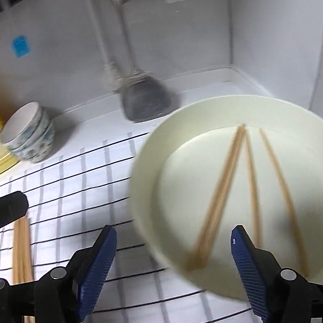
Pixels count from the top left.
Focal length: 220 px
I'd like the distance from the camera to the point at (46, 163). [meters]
About 0.393 meters.

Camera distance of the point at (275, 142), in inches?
About 12.1 inches.

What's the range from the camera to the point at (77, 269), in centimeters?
About 7.8 centimeters.

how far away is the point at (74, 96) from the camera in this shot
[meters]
About 0.458 meters.

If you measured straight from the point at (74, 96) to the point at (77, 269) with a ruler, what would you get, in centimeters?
About 45.6 centimeters.

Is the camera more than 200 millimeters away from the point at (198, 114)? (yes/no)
Yes.

